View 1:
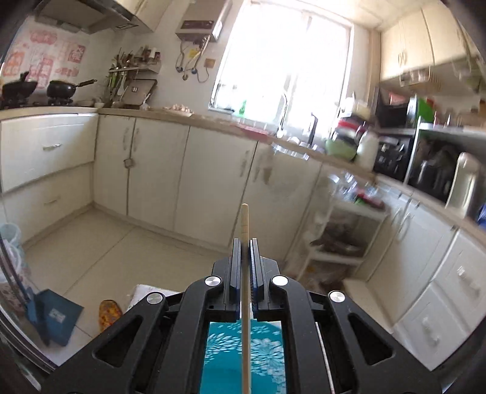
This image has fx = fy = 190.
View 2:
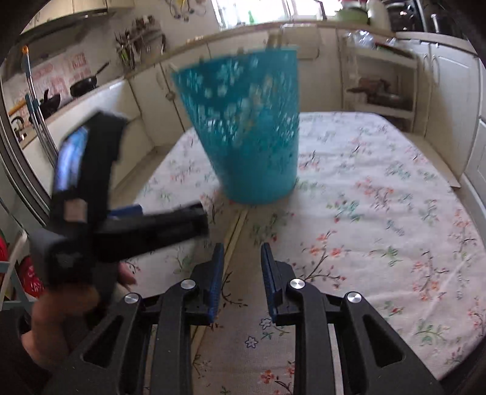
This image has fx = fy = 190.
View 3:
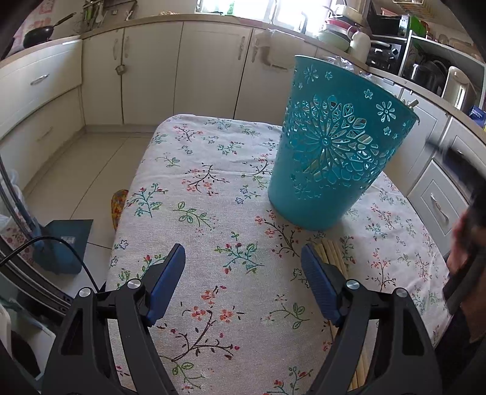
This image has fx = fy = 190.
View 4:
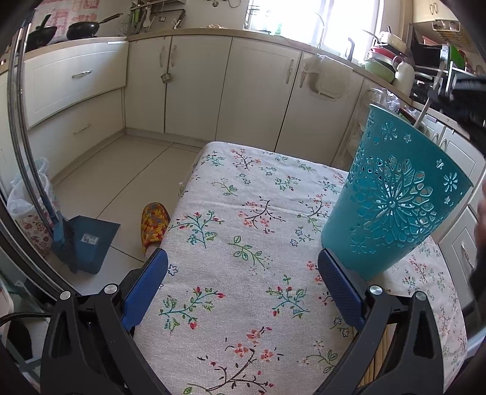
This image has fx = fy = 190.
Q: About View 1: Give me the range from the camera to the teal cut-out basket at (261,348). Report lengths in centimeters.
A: 16 centimeters
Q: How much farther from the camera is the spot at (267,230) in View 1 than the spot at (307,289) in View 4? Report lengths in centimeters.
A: 93 centimeters
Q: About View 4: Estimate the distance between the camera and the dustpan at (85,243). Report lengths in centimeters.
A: 50 centimeters
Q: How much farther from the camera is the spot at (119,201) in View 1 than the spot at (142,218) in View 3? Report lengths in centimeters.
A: 95 centimeters
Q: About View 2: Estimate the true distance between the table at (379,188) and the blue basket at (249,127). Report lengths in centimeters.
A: 18 centimeters
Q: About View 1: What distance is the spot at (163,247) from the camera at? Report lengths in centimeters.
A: 108 centimeters
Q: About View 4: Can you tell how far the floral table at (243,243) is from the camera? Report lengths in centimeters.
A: 18 centimeters
